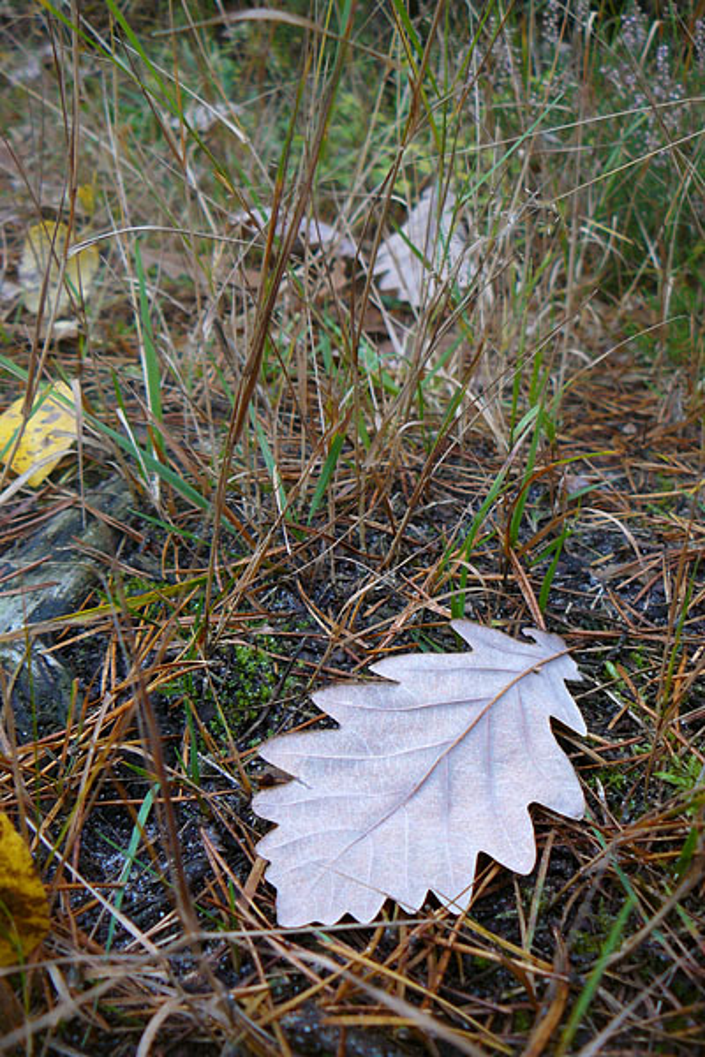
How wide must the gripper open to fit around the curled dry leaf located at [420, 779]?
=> ~0.09 m
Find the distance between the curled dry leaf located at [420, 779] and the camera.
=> ~0.32 m
